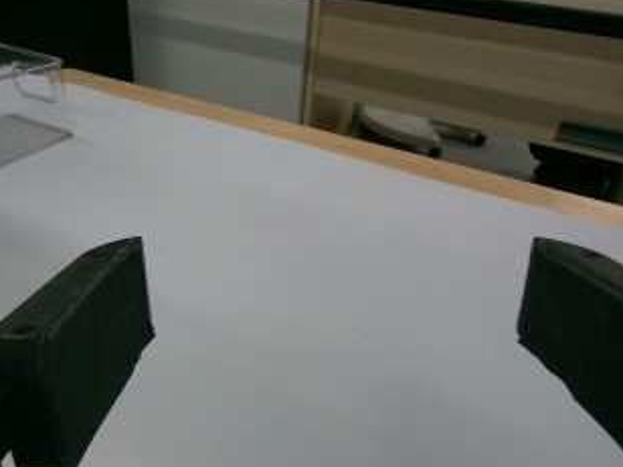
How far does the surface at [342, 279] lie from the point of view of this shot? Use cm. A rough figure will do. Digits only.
29

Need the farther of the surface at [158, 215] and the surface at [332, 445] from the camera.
surface at [158, 215]

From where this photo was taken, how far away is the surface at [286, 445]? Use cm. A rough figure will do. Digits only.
20

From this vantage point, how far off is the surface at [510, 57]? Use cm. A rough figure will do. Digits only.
126

